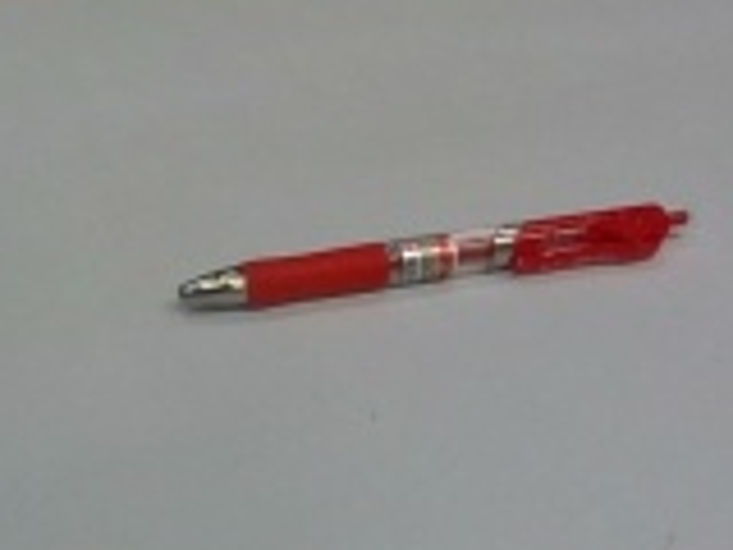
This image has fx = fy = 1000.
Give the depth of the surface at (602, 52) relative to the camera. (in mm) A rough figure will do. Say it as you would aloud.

four hundred six millimetres

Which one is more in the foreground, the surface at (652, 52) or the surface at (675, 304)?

the surface at (675, 304)

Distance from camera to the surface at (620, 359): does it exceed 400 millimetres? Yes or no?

no

